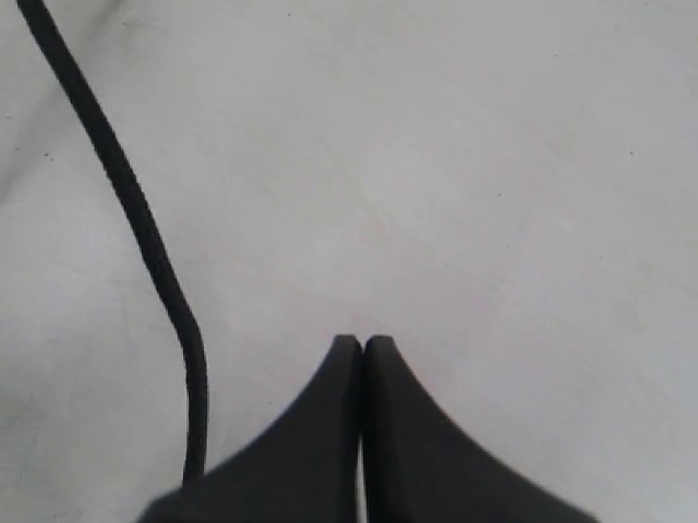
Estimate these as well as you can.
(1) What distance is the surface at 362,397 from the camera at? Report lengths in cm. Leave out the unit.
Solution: 9.7
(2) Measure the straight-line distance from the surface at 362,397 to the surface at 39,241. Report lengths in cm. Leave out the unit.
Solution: 16.8
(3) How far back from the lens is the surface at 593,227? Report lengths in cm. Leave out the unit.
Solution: 28.9
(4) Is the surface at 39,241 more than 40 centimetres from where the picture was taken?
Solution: nope
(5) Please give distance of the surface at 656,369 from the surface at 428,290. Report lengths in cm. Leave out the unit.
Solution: 13.2
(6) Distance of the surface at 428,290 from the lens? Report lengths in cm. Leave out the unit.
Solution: 25.3
